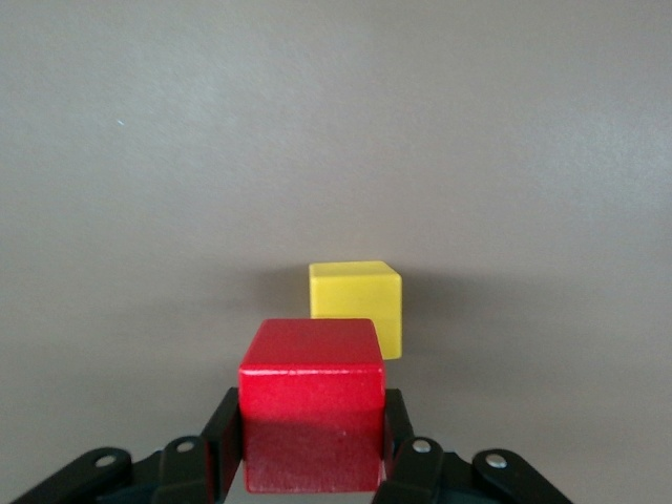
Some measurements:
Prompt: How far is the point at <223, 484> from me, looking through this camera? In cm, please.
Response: 12.6 cm.

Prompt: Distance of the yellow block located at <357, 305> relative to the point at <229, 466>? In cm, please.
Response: 10.9 cm.

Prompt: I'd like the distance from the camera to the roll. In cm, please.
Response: I can't see the roll here.

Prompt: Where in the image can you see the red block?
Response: <312, 404>

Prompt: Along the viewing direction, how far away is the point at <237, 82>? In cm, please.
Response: 24.6 cm.

